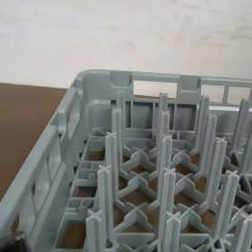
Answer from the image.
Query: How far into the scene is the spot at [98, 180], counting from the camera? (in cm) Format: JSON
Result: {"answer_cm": 26.8}
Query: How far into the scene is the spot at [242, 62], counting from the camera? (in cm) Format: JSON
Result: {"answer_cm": 57.3}
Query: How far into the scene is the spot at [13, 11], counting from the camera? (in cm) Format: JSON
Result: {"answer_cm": 59.8}
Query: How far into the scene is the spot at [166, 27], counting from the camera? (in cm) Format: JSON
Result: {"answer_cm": 56.7}
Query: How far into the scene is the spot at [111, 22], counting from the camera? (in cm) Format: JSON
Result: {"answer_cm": 57.8}
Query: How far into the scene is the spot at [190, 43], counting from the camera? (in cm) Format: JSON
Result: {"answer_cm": 57.3}
